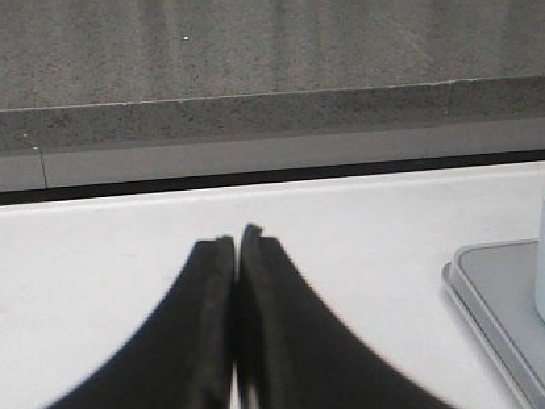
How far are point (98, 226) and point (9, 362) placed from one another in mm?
150

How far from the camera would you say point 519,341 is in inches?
16.19

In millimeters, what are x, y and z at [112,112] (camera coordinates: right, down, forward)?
(-139, -79, 549)

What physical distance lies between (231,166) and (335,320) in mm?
523

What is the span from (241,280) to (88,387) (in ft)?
0.139

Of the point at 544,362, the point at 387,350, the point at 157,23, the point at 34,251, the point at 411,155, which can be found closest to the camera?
the point at 544,362

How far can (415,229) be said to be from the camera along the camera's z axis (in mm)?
565

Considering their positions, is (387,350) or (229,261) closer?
(229,261)

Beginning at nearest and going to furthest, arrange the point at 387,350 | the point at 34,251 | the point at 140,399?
the point at 140,399 → the point at 387,350 → the point at 34,251

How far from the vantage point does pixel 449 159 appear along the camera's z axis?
2.153ft

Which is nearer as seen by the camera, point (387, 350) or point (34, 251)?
point (387, 350)

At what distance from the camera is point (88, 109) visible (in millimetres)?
543

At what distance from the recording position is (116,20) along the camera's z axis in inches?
28.77

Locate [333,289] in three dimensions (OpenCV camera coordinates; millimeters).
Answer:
(46, 63, 500)

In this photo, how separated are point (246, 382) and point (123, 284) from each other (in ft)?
1.358

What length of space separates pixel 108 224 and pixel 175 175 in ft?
0.264

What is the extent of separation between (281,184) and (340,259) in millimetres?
119

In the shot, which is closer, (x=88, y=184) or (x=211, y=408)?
(x=211, y=408)

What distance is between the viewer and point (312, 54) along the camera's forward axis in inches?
25.37

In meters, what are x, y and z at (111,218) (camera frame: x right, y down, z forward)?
(-0.143, 0.013, 0.569)

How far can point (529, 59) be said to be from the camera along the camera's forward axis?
635mm

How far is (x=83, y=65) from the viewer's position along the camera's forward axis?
617 mm

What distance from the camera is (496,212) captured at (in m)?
0.588
